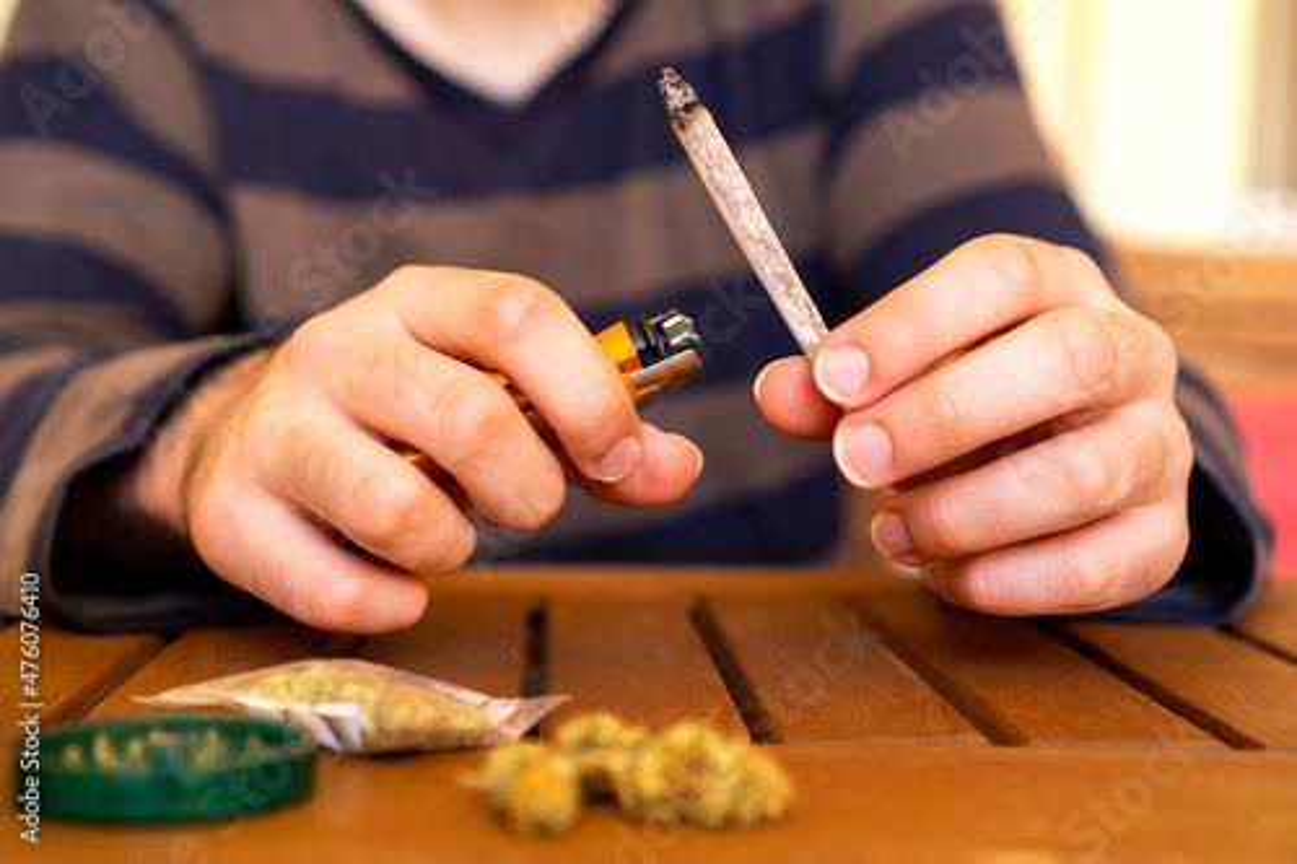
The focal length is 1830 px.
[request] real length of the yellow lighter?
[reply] 8 cm.
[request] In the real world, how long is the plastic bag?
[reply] 9 cm.
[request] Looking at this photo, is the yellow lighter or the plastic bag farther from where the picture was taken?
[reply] The yellow lighter.
